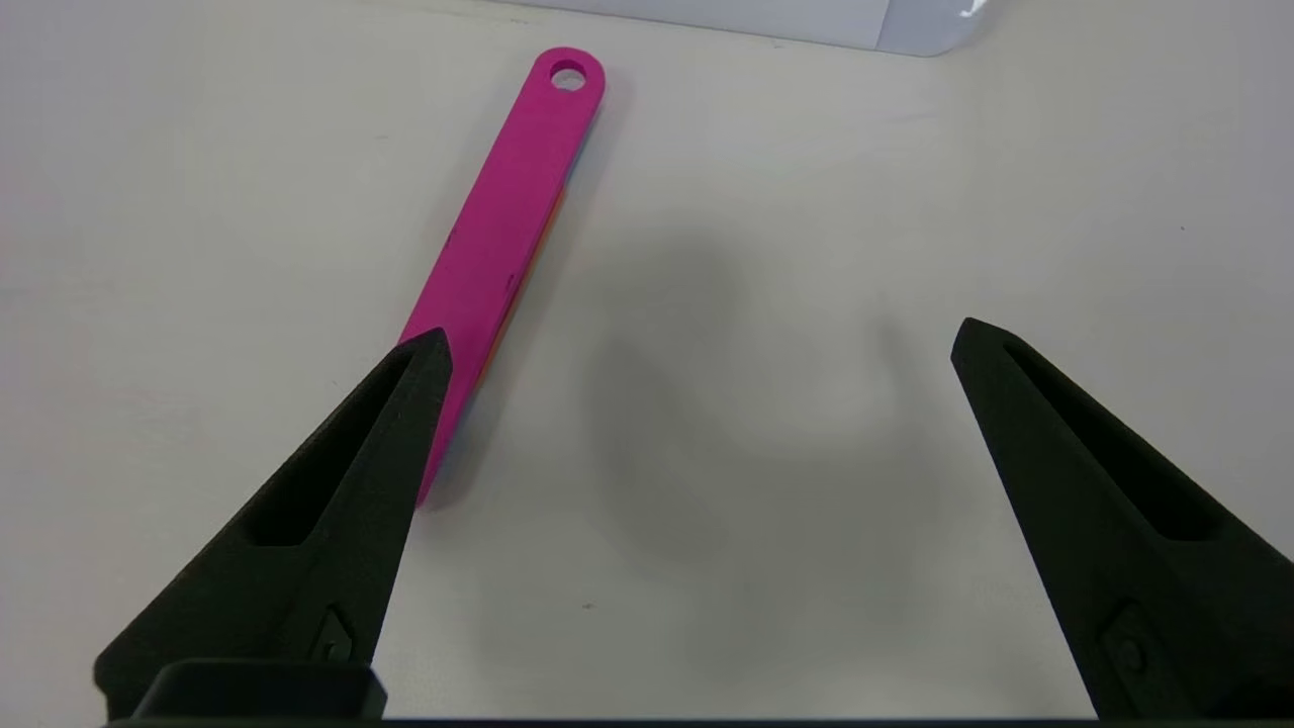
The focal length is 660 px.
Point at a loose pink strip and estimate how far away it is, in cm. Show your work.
Position in the image: (504, 243)
Opposite edges: (441, 252), (522, 289)
Apparent size = √((522 − 441)² + (289 − 252)²) = 89 px
Real size ≈ 2.2 cm
Distance from the camera = focal length × real size / apparent size = 660 × 2.2 / 89 = 16.3 cm
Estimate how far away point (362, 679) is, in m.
0.063
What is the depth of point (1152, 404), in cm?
18.0
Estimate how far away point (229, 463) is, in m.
0.157
